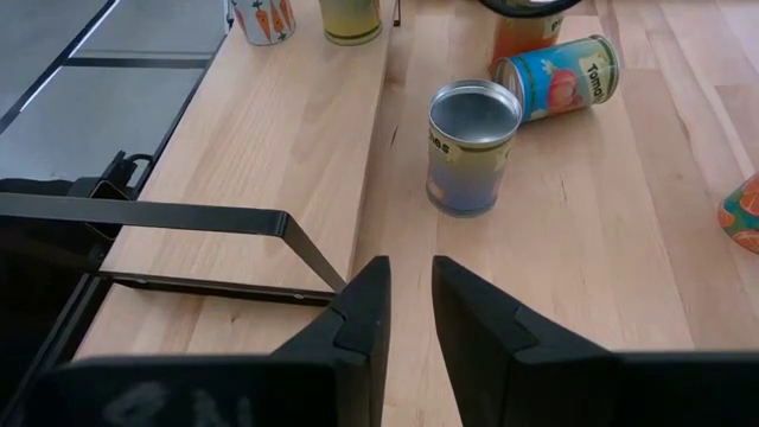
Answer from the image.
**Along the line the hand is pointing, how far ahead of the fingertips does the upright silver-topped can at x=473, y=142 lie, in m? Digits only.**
0.173

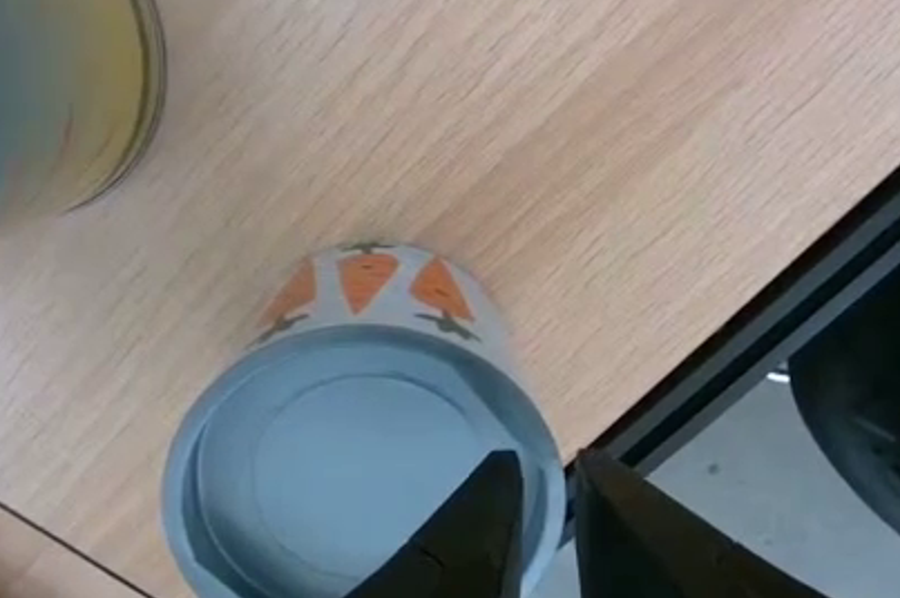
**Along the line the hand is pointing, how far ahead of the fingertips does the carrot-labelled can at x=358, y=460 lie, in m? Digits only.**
0.014

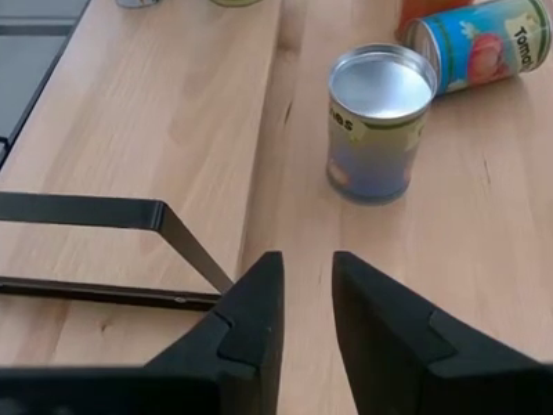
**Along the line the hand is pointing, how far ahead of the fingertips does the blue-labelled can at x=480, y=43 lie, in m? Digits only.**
0.276

